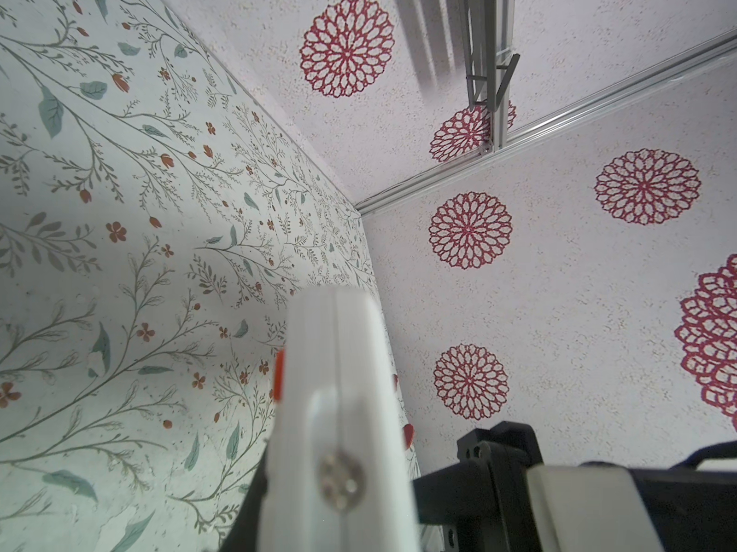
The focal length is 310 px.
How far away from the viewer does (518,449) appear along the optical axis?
0.162 m

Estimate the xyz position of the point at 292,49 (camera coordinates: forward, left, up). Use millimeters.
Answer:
(516, 134, 365)

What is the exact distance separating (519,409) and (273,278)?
66.8 centimetres

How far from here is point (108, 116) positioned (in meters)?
0.241

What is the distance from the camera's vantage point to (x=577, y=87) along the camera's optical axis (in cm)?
79.3

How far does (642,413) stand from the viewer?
713 mm

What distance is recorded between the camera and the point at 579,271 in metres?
0.800

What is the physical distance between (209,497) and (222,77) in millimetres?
505

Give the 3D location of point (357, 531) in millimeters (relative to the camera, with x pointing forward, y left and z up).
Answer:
(51, 2, -39)

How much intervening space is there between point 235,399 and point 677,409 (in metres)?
0.835

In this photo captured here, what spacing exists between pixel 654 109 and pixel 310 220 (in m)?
0.829

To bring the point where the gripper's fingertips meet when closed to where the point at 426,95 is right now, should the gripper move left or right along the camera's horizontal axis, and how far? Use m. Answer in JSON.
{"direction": "right", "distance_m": 0.135}

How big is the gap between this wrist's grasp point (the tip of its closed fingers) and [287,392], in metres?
0.040

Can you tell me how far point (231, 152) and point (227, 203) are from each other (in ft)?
0.283

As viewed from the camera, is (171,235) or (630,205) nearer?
(171,235)

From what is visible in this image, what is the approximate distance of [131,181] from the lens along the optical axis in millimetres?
246

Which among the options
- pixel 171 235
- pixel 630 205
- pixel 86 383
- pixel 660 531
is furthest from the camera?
pixel 630 205

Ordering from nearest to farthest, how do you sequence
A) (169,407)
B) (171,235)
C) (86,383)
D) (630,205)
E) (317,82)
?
(86,383), (169,407), (171,235), (317,82), (630,205)

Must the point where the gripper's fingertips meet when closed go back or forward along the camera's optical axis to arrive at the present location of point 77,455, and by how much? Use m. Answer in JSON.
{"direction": "forward", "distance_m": 0.070}

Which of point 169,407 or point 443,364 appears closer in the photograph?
point 169,407

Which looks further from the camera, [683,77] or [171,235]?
[683,77]

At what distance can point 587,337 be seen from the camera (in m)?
0.768

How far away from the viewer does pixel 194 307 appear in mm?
274

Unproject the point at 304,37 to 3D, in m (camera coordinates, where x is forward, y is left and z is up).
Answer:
(0.503, 0.109, 0.374)

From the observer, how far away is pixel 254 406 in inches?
12.36

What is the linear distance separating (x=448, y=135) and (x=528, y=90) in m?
0.181

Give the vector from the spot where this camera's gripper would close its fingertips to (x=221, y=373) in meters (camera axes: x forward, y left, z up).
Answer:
(0.191, 0.129, -0.039)
